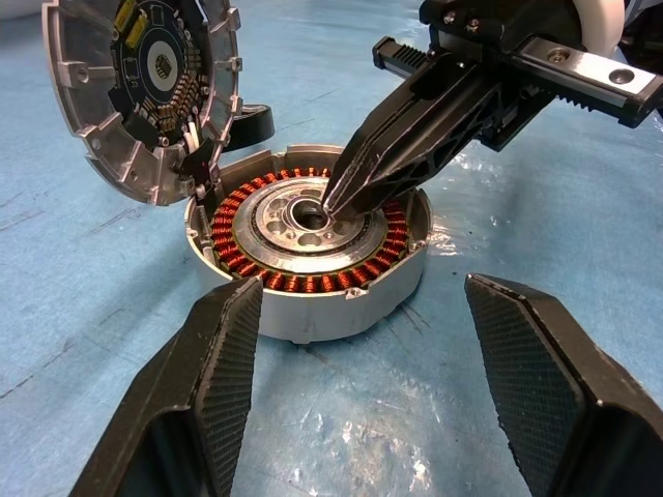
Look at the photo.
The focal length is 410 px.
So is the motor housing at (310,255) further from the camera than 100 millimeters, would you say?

Yes

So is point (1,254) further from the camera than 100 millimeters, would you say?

Yes

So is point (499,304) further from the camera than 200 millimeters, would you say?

No

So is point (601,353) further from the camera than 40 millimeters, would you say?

Yes

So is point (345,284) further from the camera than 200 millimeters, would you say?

No

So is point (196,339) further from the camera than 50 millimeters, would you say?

Yes

